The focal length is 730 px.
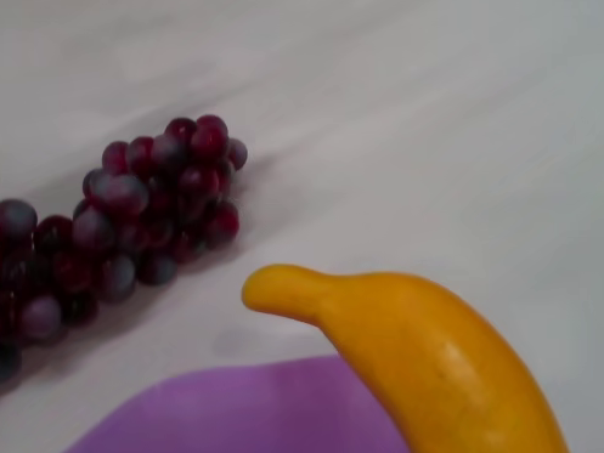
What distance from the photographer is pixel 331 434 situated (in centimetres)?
25.3

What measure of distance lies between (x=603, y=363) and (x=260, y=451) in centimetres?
15.2

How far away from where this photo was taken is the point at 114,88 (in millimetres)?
486

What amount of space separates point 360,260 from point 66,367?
0.142 meters

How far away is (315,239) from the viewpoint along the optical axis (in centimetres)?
37.4

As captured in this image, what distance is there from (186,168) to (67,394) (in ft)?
0.362

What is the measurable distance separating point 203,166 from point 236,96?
13.7cm

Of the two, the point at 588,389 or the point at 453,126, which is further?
the point at 453,126

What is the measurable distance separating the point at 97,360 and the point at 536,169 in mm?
243

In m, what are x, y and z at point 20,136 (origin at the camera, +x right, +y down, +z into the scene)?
(-0.171, -0.055, 0.460)

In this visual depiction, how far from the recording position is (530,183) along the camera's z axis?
1.266 feet

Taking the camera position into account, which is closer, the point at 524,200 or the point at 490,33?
the point at 524,200

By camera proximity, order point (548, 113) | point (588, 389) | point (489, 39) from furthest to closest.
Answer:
point (489, 39) → point (548, 113) → point (588, 389)

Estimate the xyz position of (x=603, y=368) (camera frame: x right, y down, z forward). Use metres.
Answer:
(0.126, 0.059, 0.306)

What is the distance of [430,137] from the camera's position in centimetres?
42.0

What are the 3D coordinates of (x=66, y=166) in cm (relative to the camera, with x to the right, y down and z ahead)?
(-13.6, -3.5, 43.5)

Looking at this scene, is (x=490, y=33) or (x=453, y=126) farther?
(x=490, y=33)

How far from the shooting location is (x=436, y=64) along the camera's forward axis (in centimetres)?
47.0

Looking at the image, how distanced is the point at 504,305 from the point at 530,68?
0.190 metres

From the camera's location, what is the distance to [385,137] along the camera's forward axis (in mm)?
425

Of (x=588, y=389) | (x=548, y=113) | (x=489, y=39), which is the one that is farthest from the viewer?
(x=489, y=39)

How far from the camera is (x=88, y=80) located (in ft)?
1.624

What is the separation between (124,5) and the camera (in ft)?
1.846
